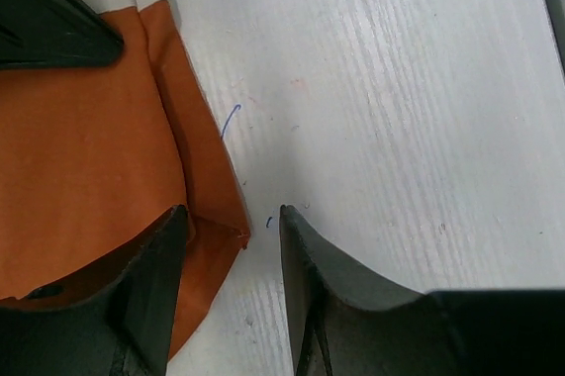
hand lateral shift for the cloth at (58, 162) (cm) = left: 8.0
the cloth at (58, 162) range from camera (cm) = 17.2
